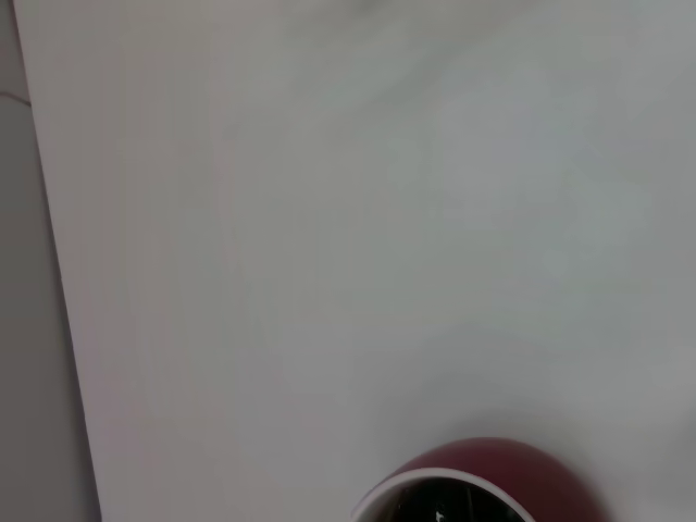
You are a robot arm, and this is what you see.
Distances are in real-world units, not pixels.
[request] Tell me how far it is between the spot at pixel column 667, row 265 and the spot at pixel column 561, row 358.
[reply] 2 inches
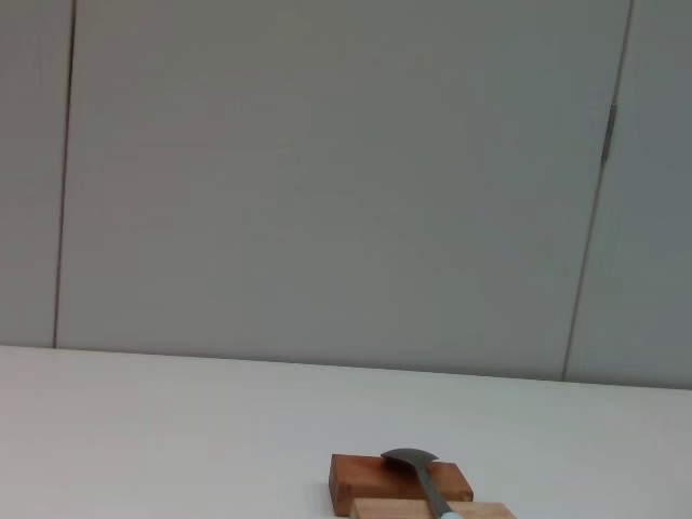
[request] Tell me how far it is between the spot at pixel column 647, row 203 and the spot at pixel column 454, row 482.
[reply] 13 inches
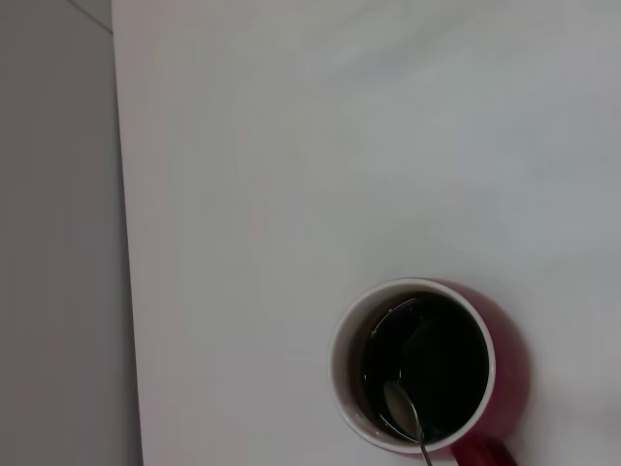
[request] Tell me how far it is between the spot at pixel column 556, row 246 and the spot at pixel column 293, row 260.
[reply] 6 inches
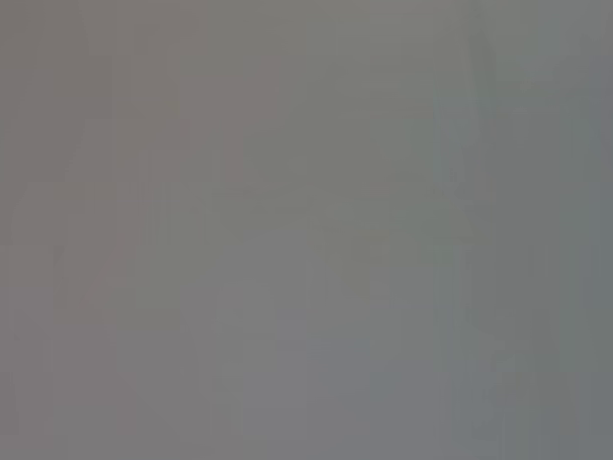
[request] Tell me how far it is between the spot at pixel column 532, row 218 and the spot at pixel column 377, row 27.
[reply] 4 inches
